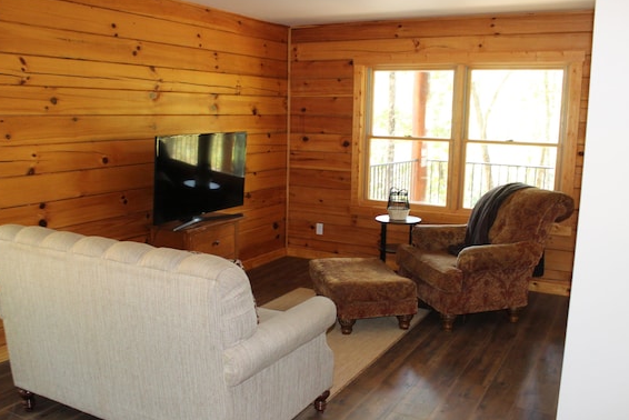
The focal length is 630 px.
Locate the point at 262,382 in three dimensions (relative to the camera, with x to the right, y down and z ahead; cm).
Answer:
(-22, 73, 266)

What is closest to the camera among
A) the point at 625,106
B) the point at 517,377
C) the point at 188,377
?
the point at 625,106

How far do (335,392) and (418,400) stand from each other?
45cm

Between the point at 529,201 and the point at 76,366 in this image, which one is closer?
the point at 76,366

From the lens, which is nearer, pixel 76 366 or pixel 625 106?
pixel 625 106

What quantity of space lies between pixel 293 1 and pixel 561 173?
2603 millimetres

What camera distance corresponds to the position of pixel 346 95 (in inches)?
241

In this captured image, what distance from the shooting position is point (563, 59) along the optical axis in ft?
16.9

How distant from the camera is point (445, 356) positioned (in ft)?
13.1

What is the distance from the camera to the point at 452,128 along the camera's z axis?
18.7 ft

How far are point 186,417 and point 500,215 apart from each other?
3002 mm

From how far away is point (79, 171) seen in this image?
4.17 meters

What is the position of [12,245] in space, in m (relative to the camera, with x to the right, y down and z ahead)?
(-1.39, 0.16, 2.89)

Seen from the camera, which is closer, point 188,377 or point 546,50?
point 188,377

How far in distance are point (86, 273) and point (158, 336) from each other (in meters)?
0.43

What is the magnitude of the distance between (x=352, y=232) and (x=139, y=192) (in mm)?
2329

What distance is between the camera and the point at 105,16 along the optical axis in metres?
4.25

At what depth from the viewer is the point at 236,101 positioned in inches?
223

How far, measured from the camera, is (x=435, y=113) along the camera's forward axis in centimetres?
584

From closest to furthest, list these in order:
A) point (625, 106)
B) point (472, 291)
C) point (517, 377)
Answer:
point (625, 106) → point (517, 377) → point (472, 291)

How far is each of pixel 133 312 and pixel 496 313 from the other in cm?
311

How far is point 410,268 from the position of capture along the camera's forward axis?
483 cm

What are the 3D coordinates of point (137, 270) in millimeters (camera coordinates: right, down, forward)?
(-710, 243, 2528)
